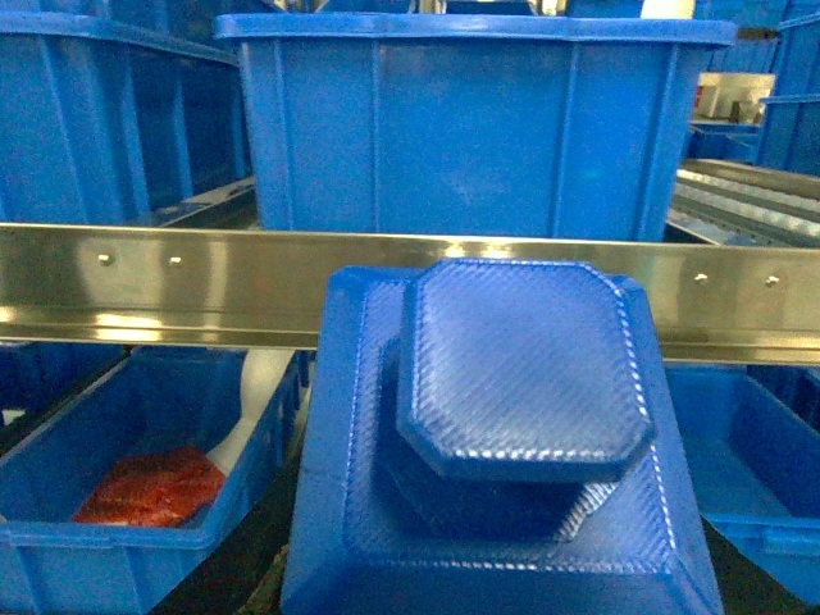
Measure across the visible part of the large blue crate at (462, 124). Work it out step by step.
Real size ≈ 31.2 cm
Edges: (249, 119), (684, 130)
Size in the image = √((684 − 249)² + (130 − 119)²) = 435 px
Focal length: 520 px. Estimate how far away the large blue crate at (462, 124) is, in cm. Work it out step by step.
Depth = focal length × real size ÷ size in the image = 520 × 31.2 ÷ 435 = 37.3 cm
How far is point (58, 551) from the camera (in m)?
0.608
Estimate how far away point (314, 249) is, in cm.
36.9
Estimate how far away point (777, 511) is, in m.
0.888
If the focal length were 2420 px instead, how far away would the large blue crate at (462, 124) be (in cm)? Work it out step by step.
Depth = focal length × real size ÷ size in the image = 2420 × 31.2 ÷ 435 = 173.6 cm
